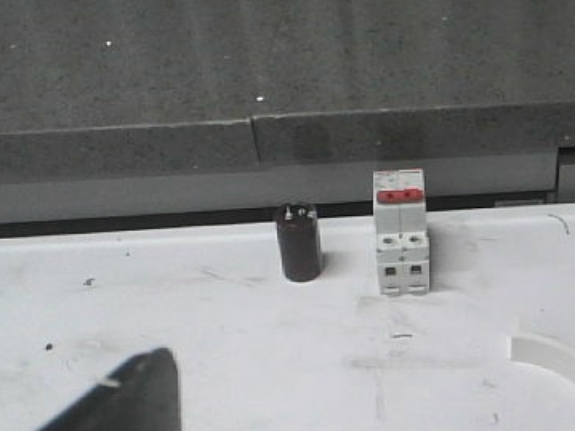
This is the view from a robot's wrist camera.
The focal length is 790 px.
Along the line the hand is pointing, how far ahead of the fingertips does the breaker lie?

39.2 cm

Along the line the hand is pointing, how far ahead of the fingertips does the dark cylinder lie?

39.8 cm

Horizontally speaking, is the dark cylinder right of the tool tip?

no

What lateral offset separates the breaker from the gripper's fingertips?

0.6 cm left

